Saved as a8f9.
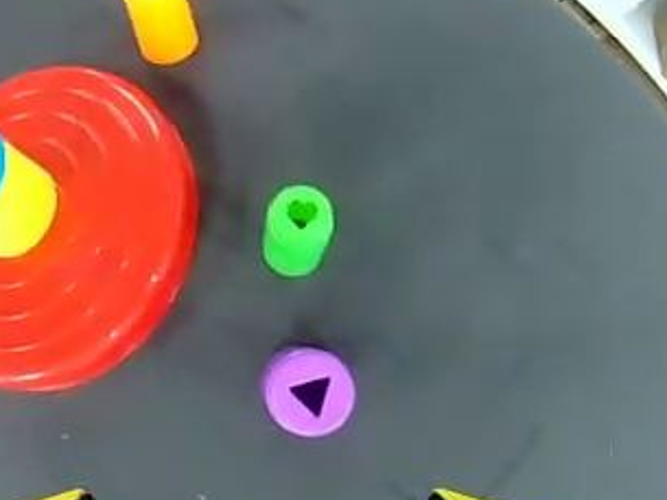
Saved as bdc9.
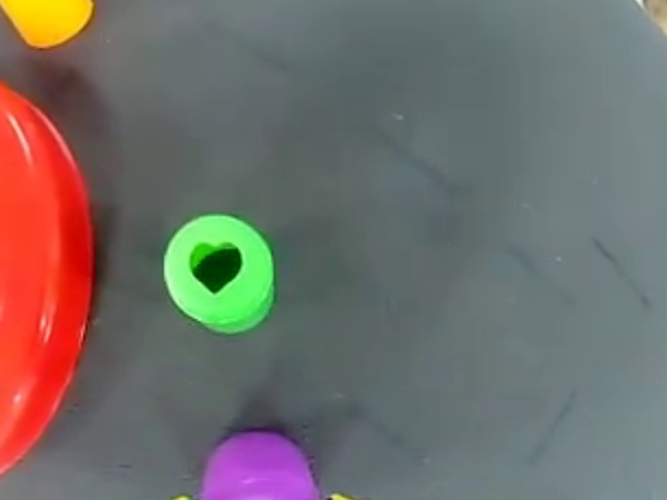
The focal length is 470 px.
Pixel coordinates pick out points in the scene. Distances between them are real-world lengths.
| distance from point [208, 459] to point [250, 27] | 15.9 cm |
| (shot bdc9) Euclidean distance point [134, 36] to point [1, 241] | 9.5 cm |
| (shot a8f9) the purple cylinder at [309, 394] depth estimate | 15.5 cm |
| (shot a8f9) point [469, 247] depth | 23.2 cm |
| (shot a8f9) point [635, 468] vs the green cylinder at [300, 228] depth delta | 4.3 cm |
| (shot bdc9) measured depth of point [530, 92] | 17.9 cm |
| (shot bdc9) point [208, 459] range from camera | 13.6 cm |
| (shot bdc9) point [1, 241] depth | 11.6 cm |
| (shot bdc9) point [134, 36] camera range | 15.7 cm |
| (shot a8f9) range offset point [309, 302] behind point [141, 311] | 3.0 cm |
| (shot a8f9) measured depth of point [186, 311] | 20.6 cm |
